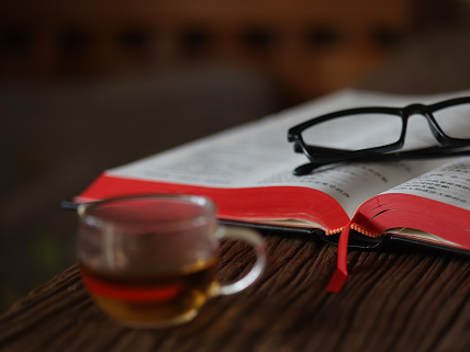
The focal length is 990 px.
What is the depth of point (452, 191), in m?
0.454
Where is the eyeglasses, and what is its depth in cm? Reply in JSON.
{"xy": [439, 121], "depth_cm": 59.1}
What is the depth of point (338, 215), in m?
0.457
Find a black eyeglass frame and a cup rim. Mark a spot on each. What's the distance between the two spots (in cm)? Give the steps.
Black eyeglass frame: pixel (435, 128), depth ~ 50.4 cm
Cup rim: pixel (166, 222), depth ~ 37.6 cm
Gap in the image plane ~ 13.2 cm
Depth gap = 50.4 - 37.6 = 12.8 cm
Distance = sqrt(gap in the image plane**2 + depth gap**2) = sqrt(13.2**2 + 12.8**2) = 18.4 cm
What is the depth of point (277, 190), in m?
0.474
